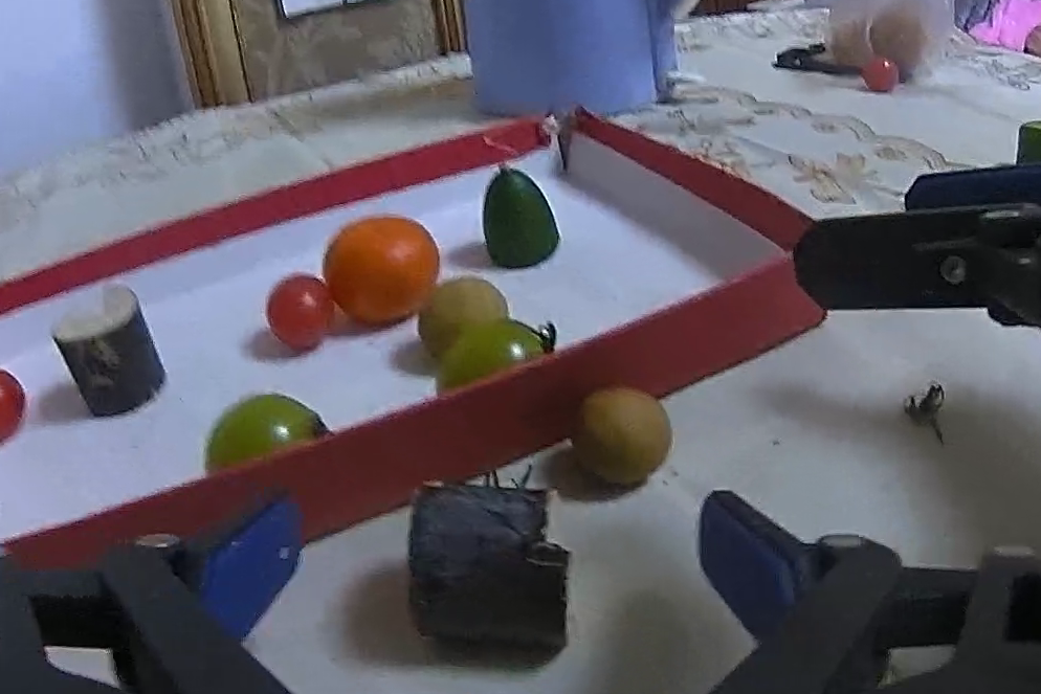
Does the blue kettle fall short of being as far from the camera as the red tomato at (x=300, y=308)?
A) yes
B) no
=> B) no
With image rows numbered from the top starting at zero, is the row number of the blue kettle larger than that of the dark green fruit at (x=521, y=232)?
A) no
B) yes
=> A) no
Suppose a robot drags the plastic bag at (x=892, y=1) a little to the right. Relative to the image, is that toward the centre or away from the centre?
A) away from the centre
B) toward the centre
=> A) away from the centre
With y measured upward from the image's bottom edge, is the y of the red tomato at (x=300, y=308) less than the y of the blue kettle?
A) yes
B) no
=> A) yes
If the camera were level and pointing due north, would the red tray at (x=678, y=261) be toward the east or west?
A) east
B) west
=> A) east
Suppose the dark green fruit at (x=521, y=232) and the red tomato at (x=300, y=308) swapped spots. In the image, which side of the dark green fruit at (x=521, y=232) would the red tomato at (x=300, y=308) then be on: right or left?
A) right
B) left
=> A) right
